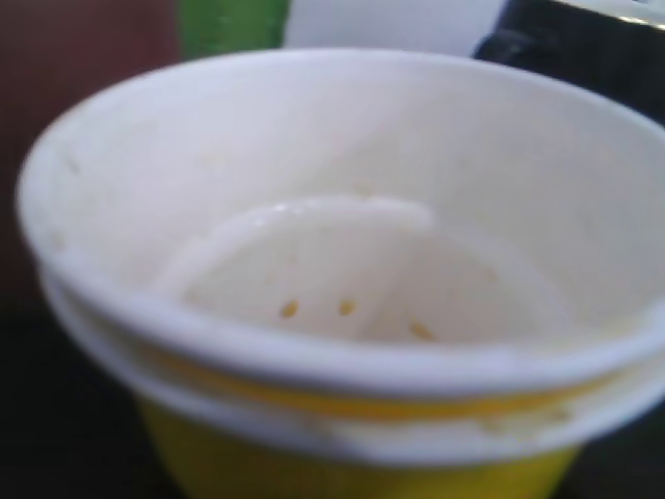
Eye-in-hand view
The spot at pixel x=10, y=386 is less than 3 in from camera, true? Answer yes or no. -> No
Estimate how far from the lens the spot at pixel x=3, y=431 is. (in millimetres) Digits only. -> 98
